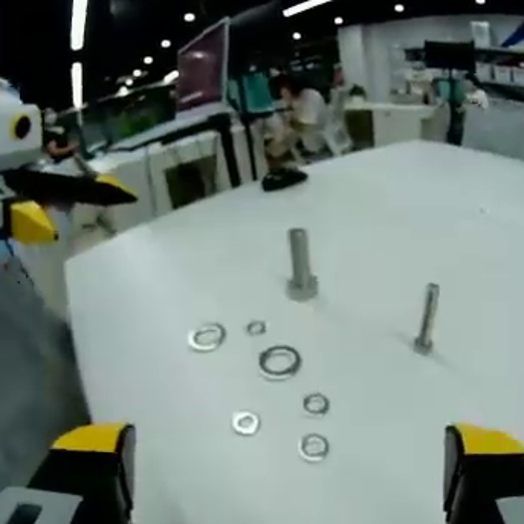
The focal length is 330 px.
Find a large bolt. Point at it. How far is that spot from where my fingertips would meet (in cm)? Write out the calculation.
Where the fingertips would meet: at (285, 435), depth ≈ 12.5 cm
Large bolt: at (303, 284), depth ≈ 31.4 cm
Forward = object depth - fingertip depth = 31.4 - 12.5 = 18.9 cm
Right of the fingertips ≈ 2.3 cm
Down from the fingertips ≈ -6.4 cm
Distance = √(forward² + right² + down²) = √(18.9² + 2.3² + (-6.4)²) = 20.1 cm
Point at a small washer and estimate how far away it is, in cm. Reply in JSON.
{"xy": [313, 448], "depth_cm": 18.3}
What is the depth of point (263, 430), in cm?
19.9
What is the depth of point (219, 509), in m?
0.153
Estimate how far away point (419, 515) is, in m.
0.131
